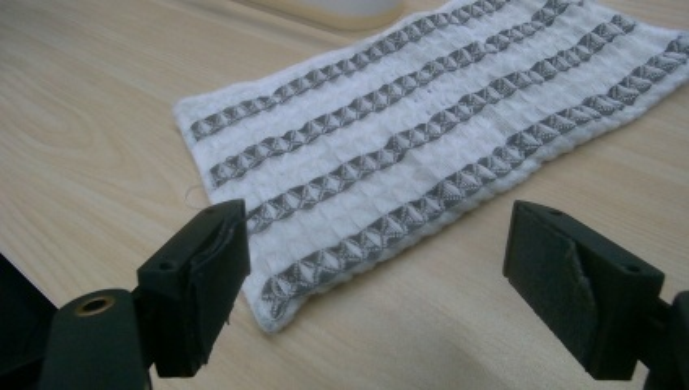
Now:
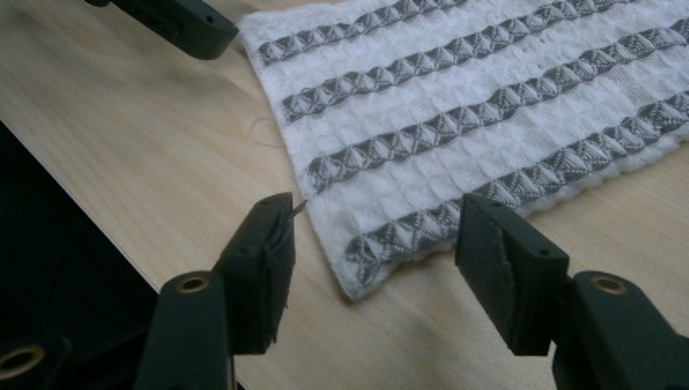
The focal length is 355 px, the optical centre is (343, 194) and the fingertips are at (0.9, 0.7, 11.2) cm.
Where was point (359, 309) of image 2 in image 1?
[278, 341]
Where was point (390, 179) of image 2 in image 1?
[299, 225]
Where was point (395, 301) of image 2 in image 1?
[307, 330]
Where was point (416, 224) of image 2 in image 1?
[318, 261]
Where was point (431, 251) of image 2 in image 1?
[332, 282]
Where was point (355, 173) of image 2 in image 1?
[269, 224]
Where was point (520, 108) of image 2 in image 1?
[409, 150]
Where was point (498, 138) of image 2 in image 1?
[391, 179]
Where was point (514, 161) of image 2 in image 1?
[403, 196]
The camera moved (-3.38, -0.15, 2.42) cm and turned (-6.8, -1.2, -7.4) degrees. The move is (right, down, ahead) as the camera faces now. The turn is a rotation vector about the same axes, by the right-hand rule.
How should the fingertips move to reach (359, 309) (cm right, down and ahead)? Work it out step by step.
Match in image 1: (278, 341)
Lens distortion: small
With the camera's turn undone = (278, 341) rotated by (6.8, 1.2, 7.4) degrees = (273, 285)
Parallax in x = 273 - 359 = -86 px
Pixels from centre = 273 - 343 = -70 px
Depth = (focal length × move right - pixels from centre × move ahead) / parallax = (355 × (-3.38) - (-70) × 2.42) / (-86) = (-1199.9 - (-169.4)) / (-86) = -1030.5 / (-86) = 12.0 cm
Right of the camera = (x - centre x) × depth / focal length = (359 - 343) × 12.0 / 355 = 0.5 cm
Down from the camera = (y - centre y) × depth / focal length = (309 - 194) × 12.0 / 355 = 3.9 cm
Offset = (right, down, depth) - fingertips = (0.5, 3.9, 12.0) - (0.9, 0.7, 11.2) = (-0.4, 3.2, 0.8) cm
Between the fingers? no
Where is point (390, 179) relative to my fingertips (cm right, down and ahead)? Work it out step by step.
Match in image 1: (299, 225)
Lens distortion: small
With the camera's turn undone = (299, 225) rotated by (6.8, 1.2, 7.4) degrees = (306, 177)
Parallax in x = 306 - 390 = -84 px
Pixels from centre = 306 - 343 = -37 px
Depth = (focal length × move right - pixels from centre × move ahead) / parallax = (355 × (-3.38) - (-37) × 2.42) / (-84) = (-1199.9 - (-89.54)) / (-84) = -1110.36 / (-84) = 13.2 cm
Right of the camera = (x - centre x) × depth / focal length = (390 - 343) × 13.2 / 355 = 1.7 cm
Down from the camera = (y - centre y) × depth / focal length = (179 - 194) × 13.2 / 355 = -0.6 cm
Offset = (right, down, depth) - fingertips = (1.7, -0.6, 13.2) - (0.9, 0.7, 11.2) = (0.8, -1.3, 2.0) cm
Between the fingers? no
